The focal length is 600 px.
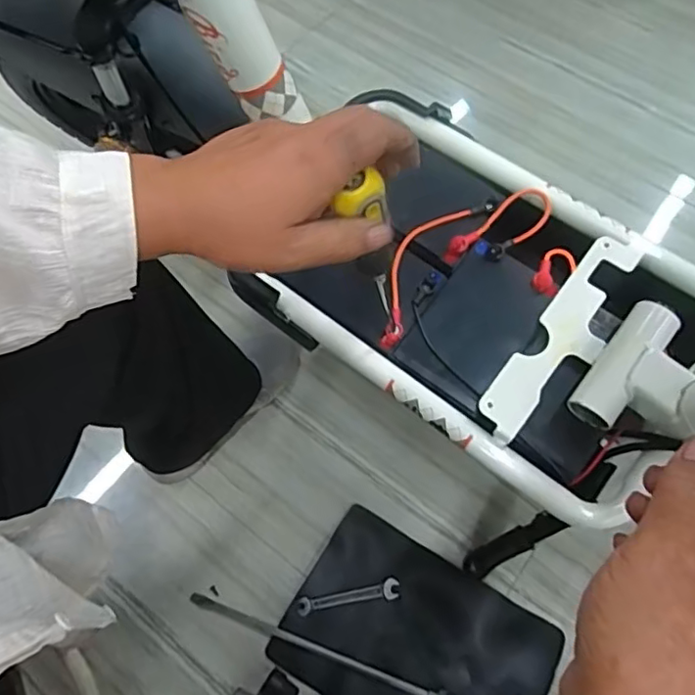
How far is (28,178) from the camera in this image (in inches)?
11.34

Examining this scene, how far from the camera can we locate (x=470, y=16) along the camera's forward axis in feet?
3.854

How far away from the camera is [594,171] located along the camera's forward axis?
101.6 cm

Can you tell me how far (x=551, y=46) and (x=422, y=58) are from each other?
0.251 meters

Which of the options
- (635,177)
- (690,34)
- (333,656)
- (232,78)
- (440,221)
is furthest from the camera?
(690,34)

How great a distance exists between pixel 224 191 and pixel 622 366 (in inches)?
14.55

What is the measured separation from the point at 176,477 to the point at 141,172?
531mm

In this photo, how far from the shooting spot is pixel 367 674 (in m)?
0.672

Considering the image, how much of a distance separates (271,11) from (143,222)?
1.026m

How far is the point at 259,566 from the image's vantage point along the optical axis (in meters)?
0.722

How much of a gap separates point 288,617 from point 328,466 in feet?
0.600

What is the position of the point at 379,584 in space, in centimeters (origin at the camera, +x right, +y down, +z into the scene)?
(3.8, 28.1, 71.0)

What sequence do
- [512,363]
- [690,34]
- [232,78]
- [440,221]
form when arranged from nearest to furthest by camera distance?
[232,78]
[512,363]
[440,221]
[690,34]

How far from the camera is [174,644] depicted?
2.262 feet

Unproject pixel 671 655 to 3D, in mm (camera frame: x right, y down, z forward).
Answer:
(97, 92, 179)

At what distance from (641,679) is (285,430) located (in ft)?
2.087

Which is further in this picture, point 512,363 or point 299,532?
point 299,532

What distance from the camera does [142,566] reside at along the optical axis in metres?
0.726

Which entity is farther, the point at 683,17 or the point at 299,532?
the point at 683,17

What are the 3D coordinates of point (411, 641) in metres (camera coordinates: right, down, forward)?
(0.073, 0.336, 0.685)

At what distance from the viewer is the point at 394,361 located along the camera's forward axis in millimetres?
569

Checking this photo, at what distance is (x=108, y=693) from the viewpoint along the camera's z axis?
0.670m

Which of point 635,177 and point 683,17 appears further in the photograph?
point 683,17
